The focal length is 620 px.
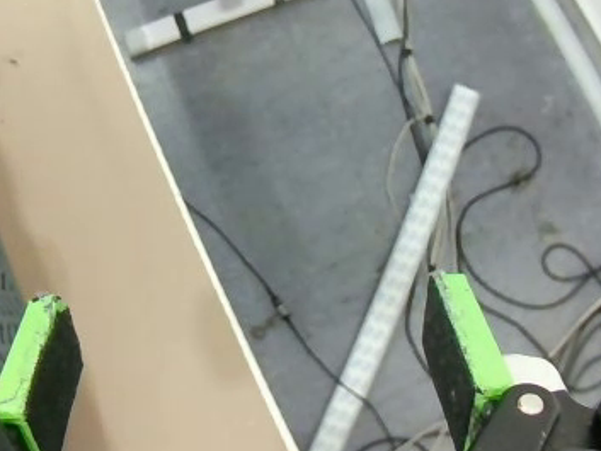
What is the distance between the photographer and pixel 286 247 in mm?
1296

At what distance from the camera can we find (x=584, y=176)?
1.339 meters

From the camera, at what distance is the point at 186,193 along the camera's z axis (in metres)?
1.297

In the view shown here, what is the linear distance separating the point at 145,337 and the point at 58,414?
275 millimetres

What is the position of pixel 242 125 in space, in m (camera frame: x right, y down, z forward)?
(-0.124, -0.216, 1.322)

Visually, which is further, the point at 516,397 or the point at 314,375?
the point at 314,375

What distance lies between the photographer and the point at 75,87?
40.3 centimetres

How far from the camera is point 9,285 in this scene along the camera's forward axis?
36.8 cm

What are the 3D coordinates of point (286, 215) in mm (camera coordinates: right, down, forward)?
(-28, -21, 1304)

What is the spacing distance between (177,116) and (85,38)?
0.921 metres

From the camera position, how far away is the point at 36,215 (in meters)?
0.391

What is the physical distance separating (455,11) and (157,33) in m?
0.696

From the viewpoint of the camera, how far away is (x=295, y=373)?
4.156 feet

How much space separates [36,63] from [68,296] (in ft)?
0.548

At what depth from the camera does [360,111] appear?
1.336 metres

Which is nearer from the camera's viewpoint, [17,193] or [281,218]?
[17,193]

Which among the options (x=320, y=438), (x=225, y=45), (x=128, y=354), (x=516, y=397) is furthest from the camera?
(x=225, y=45)

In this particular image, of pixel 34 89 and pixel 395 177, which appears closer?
pixel 34 89

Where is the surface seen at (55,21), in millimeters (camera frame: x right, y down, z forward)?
(-177, -146, 408)

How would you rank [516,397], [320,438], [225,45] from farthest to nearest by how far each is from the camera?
[225,45]
[320,438]
[516,397]

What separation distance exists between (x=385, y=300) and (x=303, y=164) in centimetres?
33.5

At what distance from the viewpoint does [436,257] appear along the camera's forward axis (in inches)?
51.27

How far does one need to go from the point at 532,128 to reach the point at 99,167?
3.855ft
